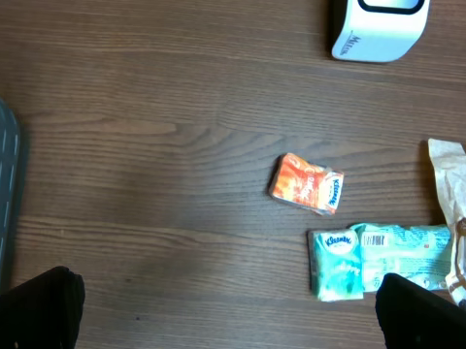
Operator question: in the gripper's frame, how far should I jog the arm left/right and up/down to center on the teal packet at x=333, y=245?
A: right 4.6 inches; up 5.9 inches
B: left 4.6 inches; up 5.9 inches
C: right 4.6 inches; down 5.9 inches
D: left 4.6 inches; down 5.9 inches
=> C
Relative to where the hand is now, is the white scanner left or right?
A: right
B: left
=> A
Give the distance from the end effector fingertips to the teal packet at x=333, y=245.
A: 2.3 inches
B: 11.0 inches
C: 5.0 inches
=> B
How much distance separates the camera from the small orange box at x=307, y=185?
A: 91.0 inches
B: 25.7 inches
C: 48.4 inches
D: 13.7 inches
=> D
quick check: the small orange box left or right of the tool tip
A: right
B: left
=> A
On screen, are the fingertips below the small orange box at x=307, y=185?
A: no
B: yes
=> B
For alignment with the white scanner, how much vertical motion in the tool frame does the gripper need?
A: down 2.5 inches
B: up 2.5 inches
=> B
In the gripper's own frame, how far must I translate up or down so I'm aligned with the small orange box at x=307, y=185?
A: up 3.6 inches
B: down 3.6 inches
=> B
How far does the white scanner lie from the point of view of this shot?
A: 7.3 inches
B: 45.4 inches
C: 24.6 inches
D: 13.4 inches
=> D
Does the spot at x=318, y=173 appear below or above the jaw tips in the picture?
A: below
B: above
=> B
